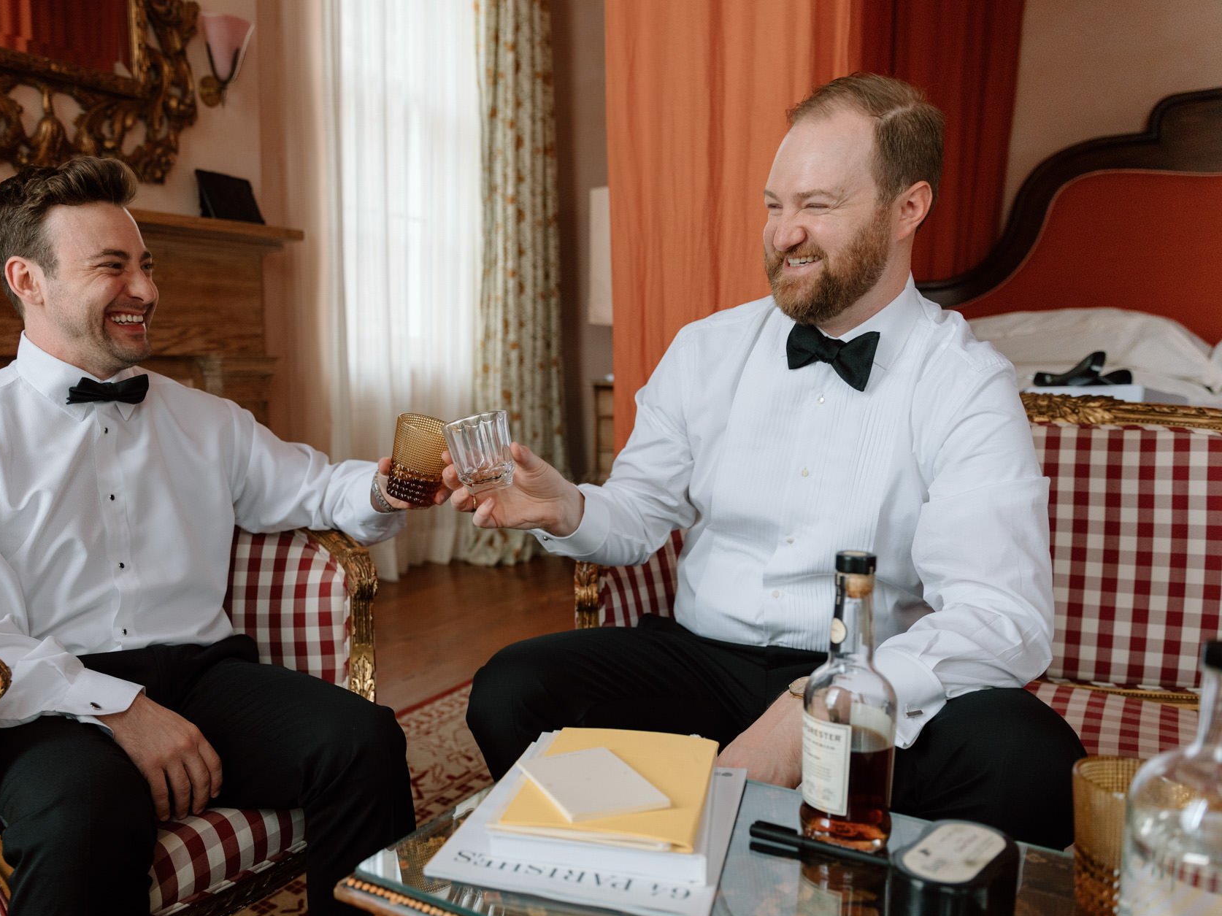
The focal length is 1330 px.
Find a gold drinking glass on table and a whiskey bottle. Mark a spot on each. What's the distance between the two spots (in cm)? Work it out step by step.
Gold drinking glass on table: pixel (1100, 830), depth ≈ 107.6 cm
Whiskey bottle: pixel (849, 723), depth ≈ 113.2 cm
Difference across the image ≈ 20.3 cm
Depth difference = 113.2 - 107.6 = 5.6 cm
Total distance = sqrt(difference across the image^2 + depth difference^2) = sqrt(20.3^2 + 5.6^2) = 21.1 cm
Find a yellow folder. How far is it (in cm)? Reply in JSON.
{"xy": [652, 765], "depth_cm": 121.4}
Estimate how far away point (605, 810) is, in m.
1.11
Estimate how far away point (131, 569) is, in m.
1.76
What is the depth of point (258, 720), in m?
1.64
